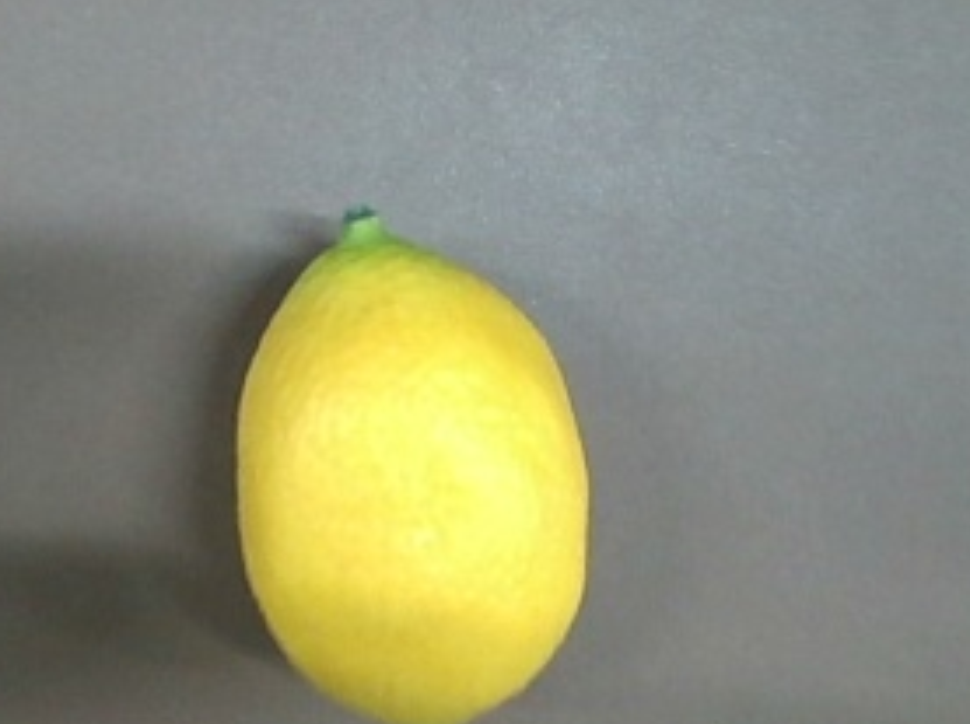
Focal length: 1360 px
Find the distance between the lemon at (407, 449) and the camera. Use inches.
8.2 in

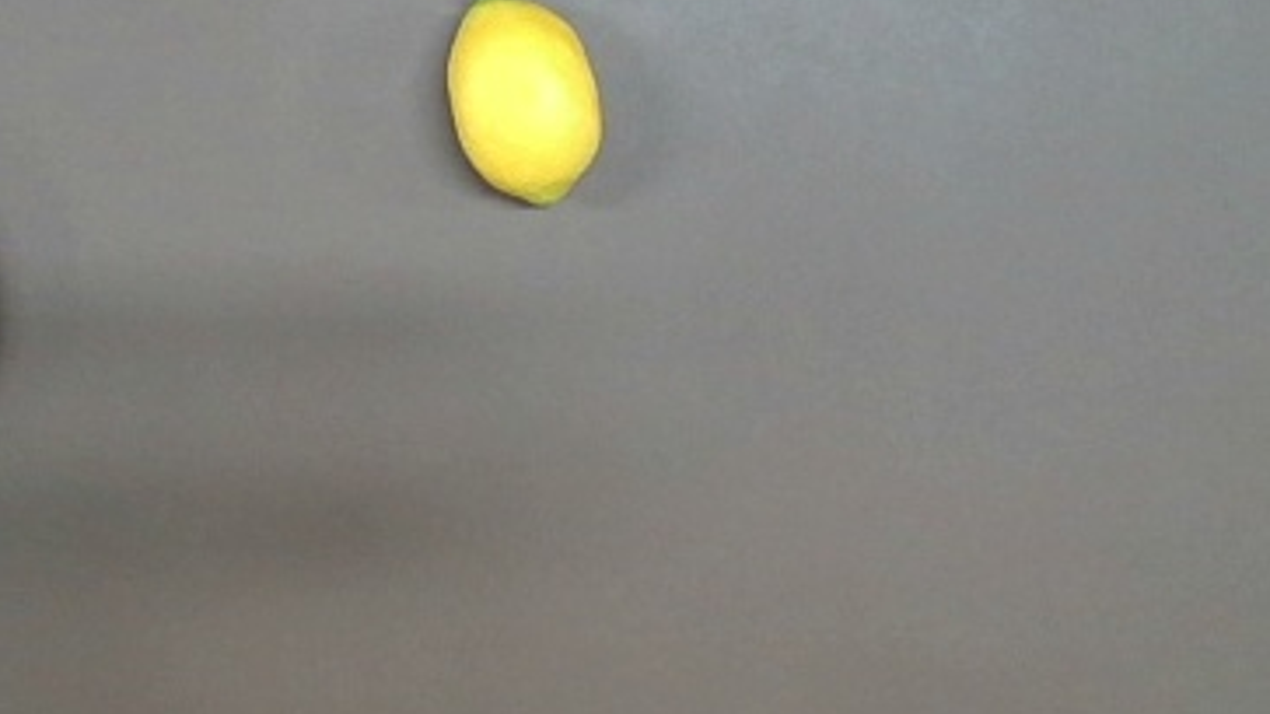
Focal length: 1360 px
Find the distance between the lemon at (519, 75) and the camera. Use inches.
21.1 in

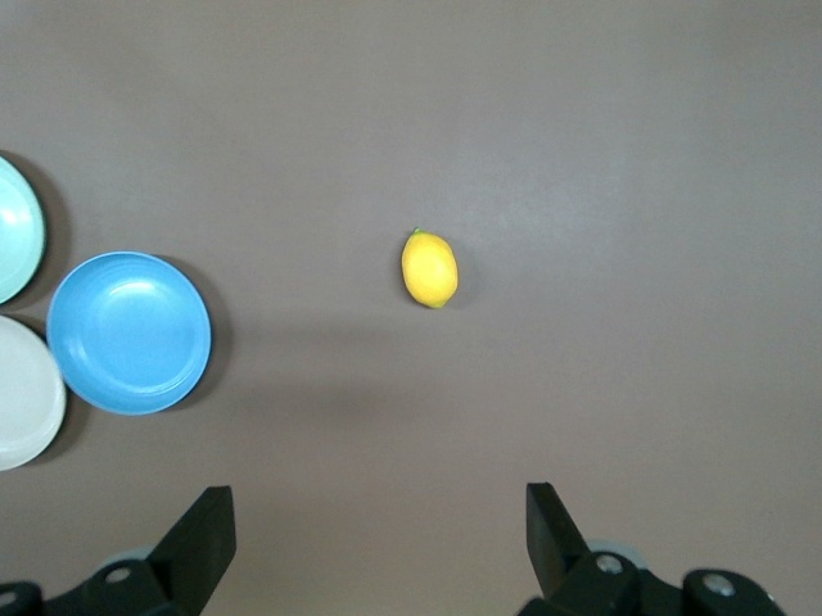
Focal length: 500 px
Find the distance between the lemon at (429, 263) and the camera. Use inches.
21.1 in

